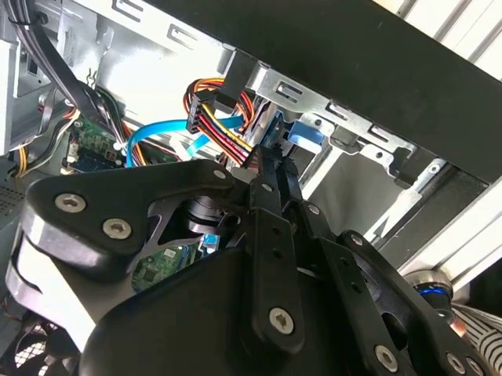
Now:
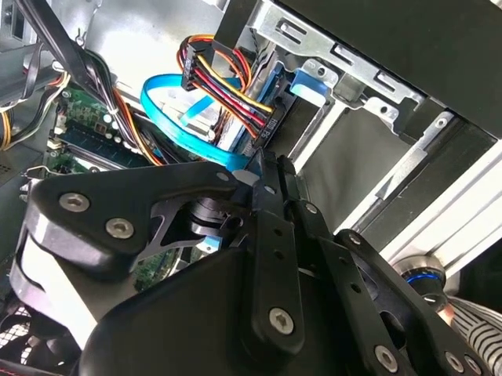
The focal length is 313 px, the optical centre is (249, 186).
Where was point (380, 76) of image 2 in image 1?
[373, 129]
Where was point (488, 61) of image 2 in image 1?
[475, 116]
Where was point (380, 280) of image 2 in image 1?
on the gripper
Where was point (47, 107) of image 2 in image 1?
[60, 136]
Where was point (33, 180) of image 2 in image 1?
hidden
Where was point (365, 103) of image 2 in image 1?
[361, 149]
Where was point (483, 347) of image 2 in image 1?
[494, 356]
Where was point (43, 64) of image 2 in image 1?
[57, 101]
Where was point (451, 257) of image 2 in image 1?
[458, 271]
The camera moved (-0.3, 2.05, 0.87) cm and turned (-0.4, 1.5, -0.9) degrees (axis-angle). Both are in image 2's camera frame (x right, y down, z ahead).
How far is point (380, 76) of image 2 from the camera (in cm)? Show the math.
In image 1: (373, 129)
Lens distortion: small
With the camera's turn undone = (373, 129) rotated by (0.4, -1.5, 0.9) degrees = (365, 129)
Parallax in y = 129 - 76 = 53 px
Pixels from centre = 129 - 186 = -57 px
Depth = (focal length × move down - pixels from centre × move ahead) / parallax = (313 × 2.05 - (-57) × 0.87) / 53 = (641.65 - (-49.59)) / 53 = 691.24 / 53 = 13.0 cm
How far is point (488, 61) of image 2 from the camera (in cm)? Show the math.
In image 1: (475, 116)
Lens distortion: small
With the camera's turn undone = (475, 116) rotated by (0.4, -1.5, 0.9) degrees = (464, 118)
Parallax in y = 118 - 61 = 57 px
Pixels from centre = 118 - 186 = -68 px
Depth = (focal length × move down - pixels from centre × move ahead) / parallax = (313 × 2.05 - (-68) × 0.87) / 57 = (641.65 - (-59.16)) / 57 = 700.81 / 57 = 12.3 cm
